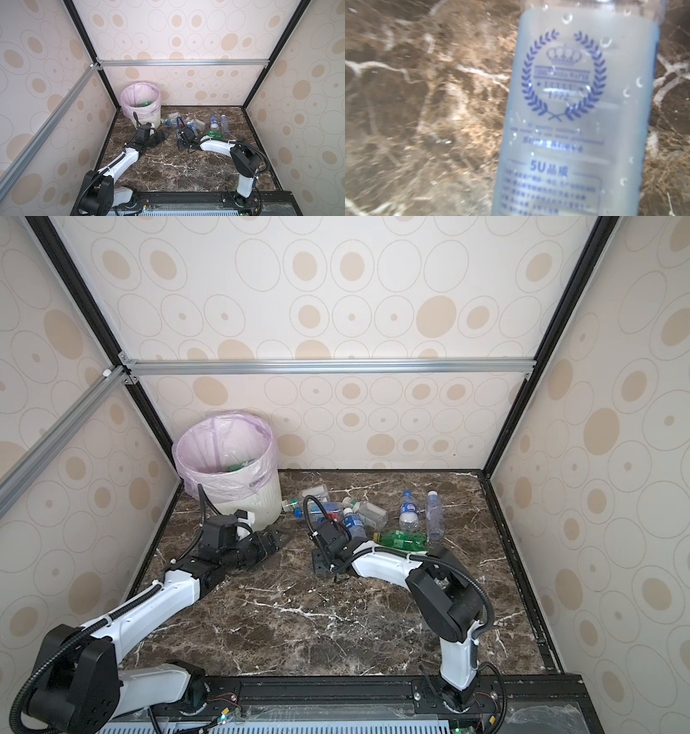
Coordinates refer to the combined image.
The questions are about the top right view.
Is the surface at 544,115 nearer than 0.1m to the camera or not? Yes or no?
yes
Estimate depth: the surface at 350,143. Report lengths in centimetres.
around 21.7cm
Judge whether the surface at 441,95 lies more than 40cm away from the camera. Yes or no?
no
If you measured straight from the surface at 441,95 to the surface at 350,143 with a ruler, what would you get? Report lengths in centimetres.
around 10.1cm
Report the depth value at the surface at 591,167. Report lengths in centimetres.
around 5.7cm
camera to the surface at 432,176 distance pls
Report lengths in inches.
around 7.0in
